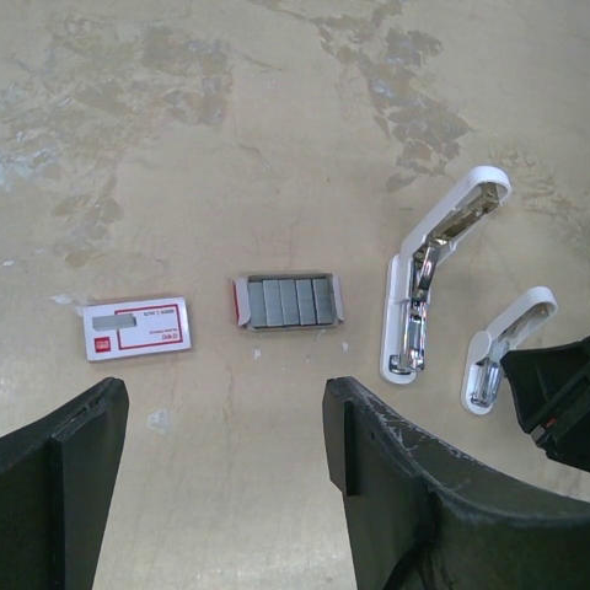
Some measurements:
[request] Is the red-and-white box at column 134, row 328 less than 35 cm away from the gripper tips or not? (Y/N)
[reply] Y.
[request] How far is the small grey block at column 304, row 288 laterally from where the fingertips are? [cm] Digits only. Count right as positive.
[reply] 4.2
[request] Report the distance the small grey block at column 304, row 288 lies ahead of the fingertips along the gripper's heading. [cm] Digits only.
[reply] 19.8
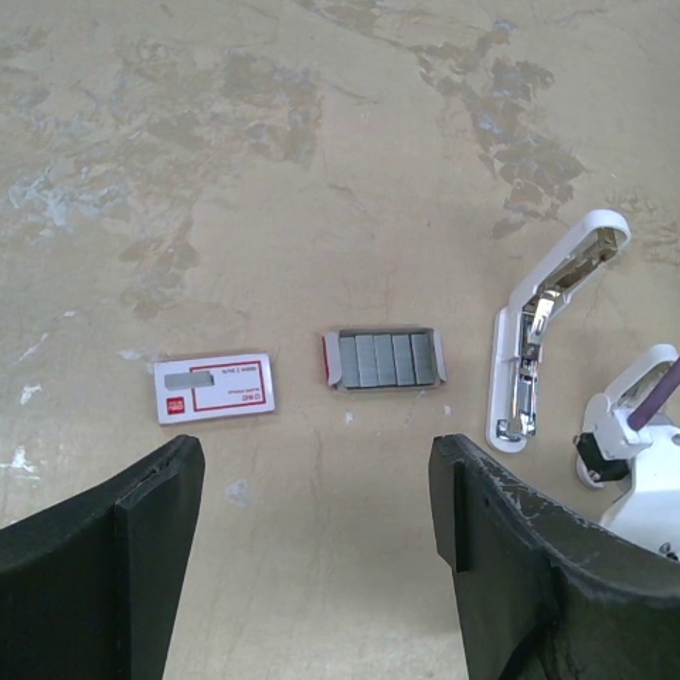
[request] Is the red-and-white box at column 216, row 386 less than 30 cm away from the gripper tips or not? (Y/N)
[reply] Y.
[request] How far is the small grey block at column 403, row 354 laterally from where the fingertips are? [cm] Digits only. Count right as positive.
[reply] 4.0
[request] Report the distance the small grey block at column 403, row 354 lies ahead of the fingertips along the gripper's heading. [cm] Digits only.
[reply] 19.3
